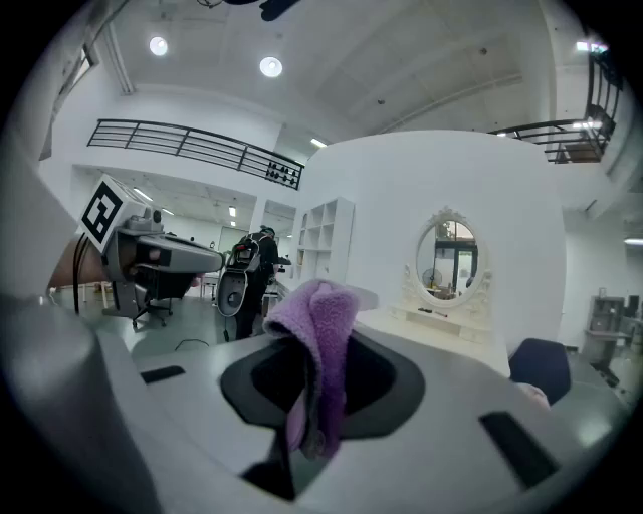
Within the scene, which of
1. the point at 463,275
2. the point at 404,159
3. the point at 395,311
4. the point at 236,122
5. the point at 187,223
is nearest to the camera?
the point at 463,275

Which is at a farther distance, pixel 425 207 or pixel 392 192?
pixel 392 192

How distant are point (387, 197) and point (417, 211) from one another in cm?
37.7

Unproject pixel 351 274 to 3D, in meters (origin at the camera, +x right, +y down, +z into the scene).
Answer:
(0.282, 0.236, 1.666)

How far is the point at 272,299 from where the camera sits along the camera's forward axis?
6.739 ft

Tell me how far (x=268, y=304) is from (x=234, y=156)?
3292 mm

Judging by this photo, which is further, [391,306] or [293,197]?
[293,197]

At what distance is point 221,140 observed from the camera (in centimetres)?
256.1

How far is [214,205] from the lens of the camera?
380.0 centimetres

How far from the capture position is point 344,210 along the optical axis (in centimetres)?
172.0

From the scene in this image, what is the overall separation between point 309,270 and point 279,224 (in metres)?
2.996

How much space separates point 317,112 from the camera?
134.65 inches

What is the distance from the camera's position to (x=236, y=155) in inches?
109.87

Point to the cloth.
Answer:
[323,311]

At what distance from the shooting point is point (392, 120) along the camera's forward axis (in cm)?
345.2

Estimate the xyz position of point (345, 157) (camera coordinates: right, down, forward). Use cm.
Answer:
(29.7, -149.7, 210.7)

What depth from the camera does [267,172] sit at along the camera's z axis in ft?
10.460

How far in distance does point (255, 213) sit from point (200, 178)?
1459 mm
